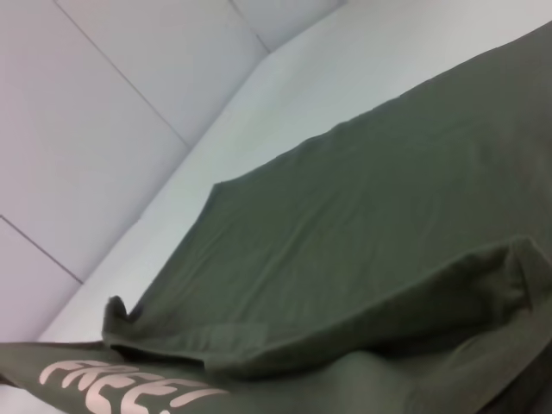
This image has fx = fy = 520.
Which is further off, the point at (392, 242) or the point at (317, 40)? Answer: The point at (317, 40).
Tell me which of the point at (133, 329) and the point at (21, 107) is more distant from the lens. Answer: The point at (21, 107).
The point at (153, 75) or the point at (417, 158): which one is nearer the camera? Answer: The point at (417, 158).
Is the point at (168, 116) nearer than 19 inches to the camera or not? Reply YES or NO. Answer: NO.
